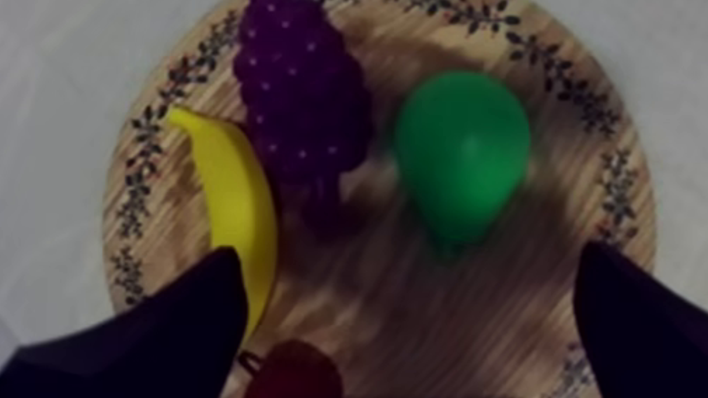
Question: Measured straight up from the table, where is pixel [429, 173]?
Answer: about 5.6 cm

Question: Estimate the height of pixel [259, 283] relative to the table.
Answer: about 2.6 cm

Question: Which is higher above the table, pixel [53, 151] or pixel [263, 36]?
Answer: pixel [263, 36]

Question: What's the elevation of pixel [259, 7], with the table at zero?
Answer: about 4.2 cm

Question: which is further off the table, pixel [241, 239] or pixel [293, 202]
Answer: pixel [241, 239]

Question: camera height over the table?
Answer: about 28.4 cm

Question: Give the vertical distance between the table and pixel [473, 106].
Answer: about 6.3 cm

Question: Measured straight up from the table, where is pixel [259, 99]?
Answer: about 4.7 cm

